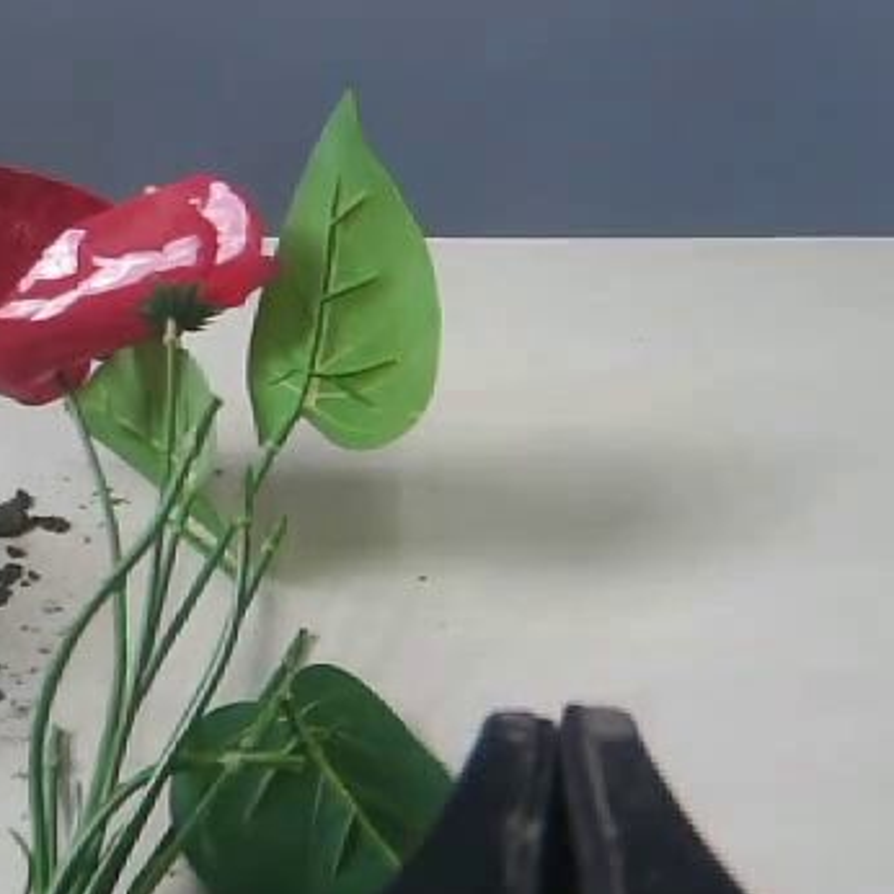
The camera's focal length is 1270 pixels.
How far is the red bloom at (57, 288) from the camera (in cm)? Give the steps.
Actual span: about 7.9 cm
Endpoints: (50, 398), (65, 184)
Span in the image = sqrt((65 - 50)^2 + (398 - 184)^2) = 215 px
Distance = focal length * actual span / span in the image = 1270 * 7.9 / 215 = 46.7 cm
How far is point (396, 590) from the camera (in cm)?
44.9
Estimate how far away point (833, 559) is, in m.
0.477
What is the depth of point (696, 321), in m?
0.638
